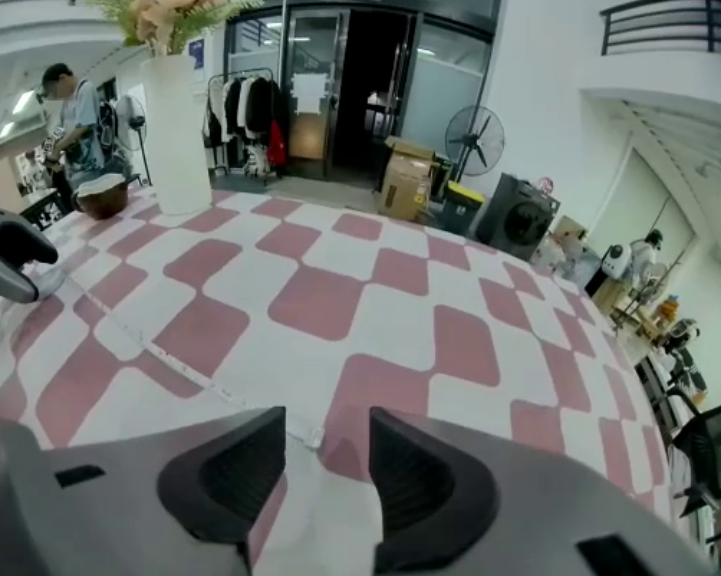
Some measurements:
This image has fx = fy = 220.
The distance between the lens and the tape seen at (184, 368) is 0.113 m.
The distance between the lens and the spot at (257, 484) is 0.060 m.
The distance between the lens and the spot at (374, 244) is 0.290 m.
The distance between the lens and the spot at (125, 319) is 0.124 m.
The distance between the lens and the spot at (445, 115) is 2.335 m.
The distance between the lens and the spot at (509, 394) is 0.153 m.
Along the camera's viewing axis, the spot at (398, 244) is 0.304 m out.
